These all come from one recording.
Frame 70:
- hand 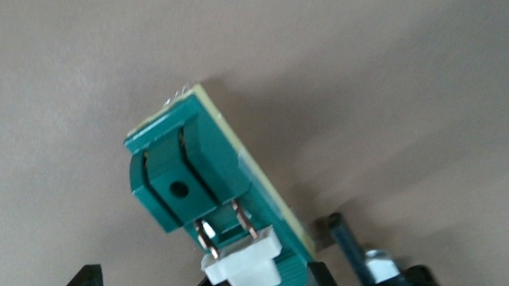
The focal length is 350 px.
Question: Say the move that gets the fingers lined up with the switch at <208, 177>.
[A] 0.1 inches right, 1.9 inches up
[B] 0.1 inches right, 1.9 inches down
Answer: A

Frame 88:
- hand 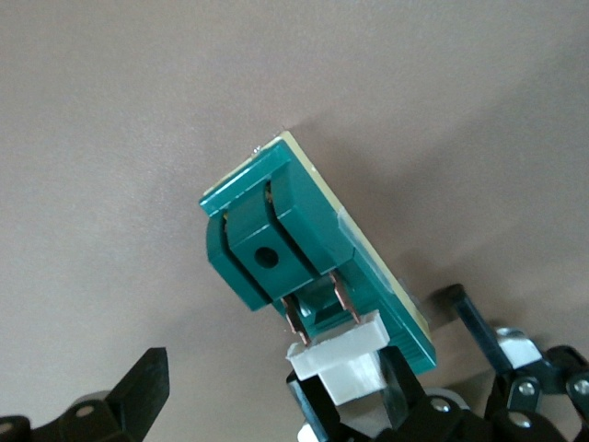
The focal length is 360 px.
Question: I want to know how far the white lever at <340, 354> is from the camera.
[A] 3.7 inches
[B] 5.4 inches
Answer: B

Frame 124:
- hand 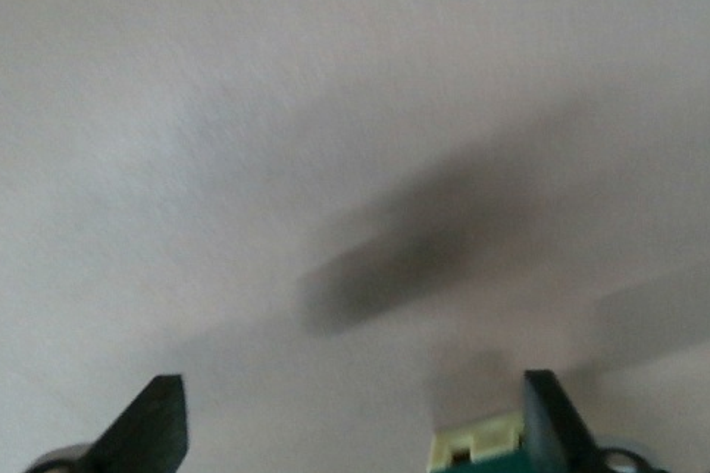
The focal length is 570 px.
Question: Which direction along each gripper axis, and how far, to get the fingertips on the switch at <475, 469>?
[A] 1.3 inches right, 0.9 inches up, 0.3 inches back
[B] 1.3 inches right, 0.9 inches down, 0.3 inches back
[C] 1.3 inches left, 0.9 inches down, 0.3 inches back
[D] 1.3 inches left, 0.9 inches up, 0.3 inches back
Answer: B

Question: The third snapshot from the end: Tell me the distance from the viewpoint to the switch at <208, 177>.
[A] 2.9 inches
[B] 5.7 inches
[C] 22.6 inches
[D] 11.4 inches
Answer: B

